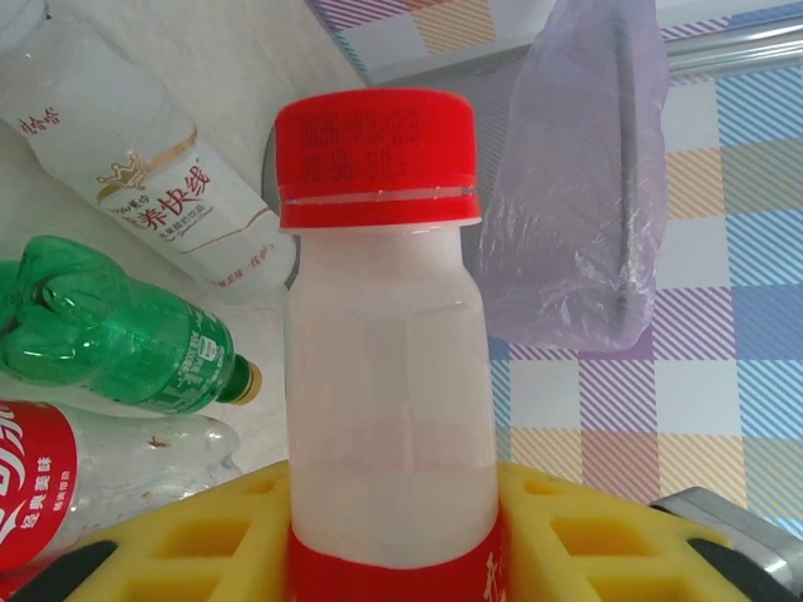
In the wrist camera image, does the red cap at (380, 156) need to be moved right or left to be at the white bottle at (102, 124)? left
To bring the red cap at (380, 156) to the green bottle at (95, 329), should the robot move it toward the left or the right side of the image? left
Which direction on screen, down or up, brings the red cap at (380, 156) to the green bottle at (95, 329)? down
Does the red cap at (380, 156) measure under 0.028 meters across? yes
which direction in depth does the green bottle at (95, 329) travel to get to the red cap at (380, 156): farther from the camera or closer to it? closer
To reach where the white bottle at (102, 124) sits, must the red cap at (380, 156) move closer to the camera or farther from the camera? farther
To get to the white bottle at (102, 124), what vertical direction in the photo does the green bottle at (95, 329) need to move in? up
